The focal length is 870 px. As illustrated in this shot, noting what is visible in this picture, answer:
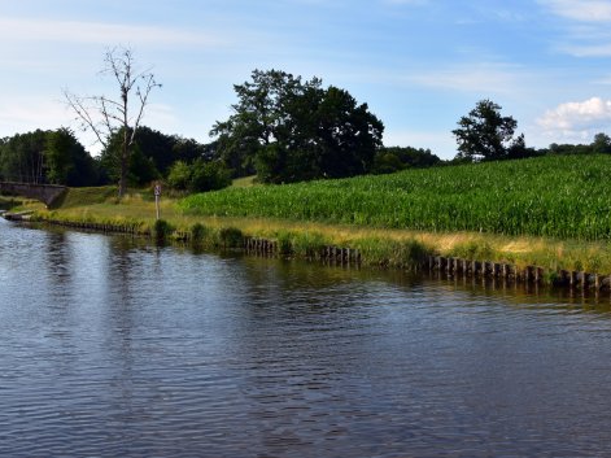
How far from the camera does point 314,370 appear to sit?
806 inches

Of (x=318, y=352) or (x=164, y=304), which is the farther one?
(x=164, y=304)

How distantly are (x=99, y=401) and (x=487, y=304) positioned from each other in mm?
15977

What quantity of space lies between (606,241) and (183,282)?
18571mm

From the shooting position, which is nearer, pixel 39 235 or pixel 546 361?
pixel 546 361

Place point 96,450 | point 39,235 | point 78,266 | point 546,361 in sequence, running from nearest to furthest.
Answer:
point 96,450, point 546,361, point 78,266, point 39,235

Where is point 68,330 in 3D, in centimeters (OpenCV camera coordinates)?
(-699, 298, 2558)

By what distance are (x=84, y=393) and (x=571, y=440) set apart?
32.3 ft

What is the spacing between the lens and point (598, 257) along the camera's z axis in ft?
108

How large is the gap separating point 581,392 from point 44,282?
25.5m

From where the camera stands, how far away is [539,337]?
78.6 ft

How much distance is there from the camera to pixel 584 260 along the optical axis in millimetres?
33278

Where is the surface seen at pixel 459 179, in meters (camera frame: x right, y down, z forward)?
(13.51, -4.31, 76.41)

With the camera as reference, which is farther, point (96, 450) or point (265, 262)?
point (265, 262)

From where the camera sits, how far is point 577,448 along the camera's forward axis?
1483 cm

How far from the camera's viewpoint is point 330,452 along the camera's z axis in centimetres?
1467

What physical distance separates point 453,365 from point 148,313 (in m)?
11.7

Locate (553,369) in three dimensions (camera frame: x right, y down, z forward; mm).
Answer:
(5767, 3262, 20347)

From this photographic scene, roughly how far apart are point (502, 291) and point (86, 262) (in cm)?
2291

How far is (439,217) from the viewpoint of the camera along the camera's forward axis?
159ft

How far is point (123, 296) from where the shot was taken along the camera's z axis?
32675 millimetres

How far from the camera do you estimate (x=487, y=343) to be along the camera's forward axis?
23369 mm

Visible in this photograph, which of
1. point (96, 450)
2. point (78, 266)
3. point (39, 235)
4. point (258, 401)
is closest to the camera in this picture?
point (96, 450)
